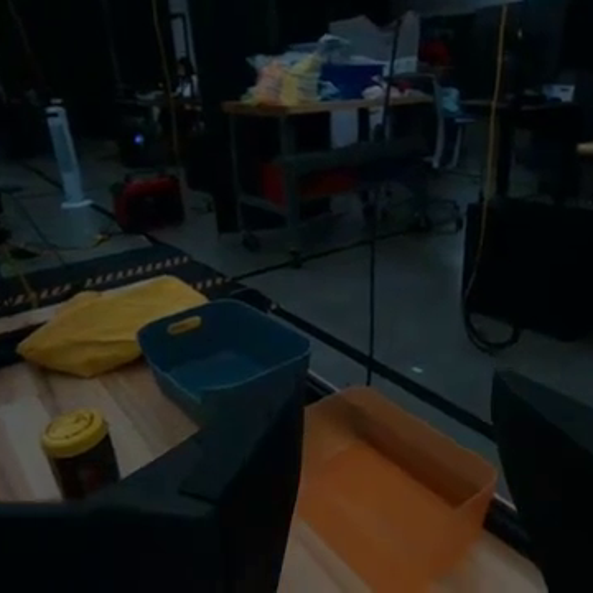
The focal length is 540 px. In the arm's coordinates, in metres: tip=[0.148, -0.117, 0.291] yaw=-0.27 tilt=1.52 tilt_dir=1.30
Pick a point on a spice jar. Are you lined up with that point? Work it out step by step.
Spice jar: at (78, 445)
Where the gripper would land if lowered vertically: below the image
Error right in the image ≈ -0.235 m
Error up in the image ≈ 0.245 m
Image right, in the arm's axes = (cos(yaw), sin(yaw)) = (cos(-0.27), sin(-0.27)) = (0.964, -0.267)
Image up, in the arm's axes = (-sin(yaw), cos(yaw)) = (0.267, 0.964)
Move = error right * image right + error up * image up = -0.235 * (0.964, -0.267) + 0.245 * (0.267, 0.964) = (-0.161, 0.299) m
Target = tip + move = (0.148, -0.117) + (-0.161, 0.299) = (-0.013, 0.182) m
Length of the move = sqrt((-0.161)^2 + 0.299^2) = 0.340 m
Lined up (within 0.02 m)? 0.340 >= 0.02, so no
